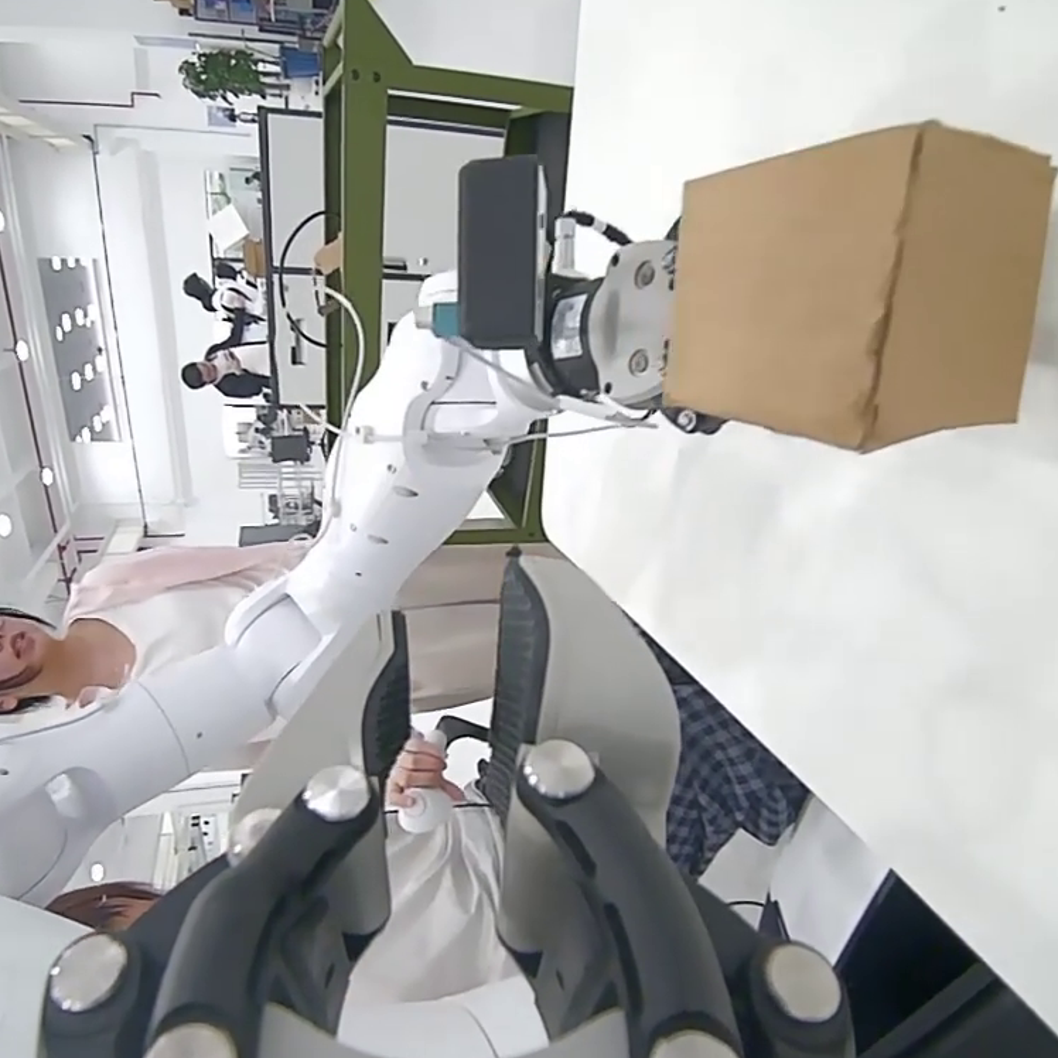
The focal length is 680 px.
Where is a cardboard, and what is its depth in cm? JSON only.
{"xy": [860, 285], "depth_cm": 18.1}
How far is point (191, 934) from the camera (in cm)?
6.8
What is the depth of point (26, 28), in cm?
418.0
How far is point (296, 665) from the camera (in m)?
0.557
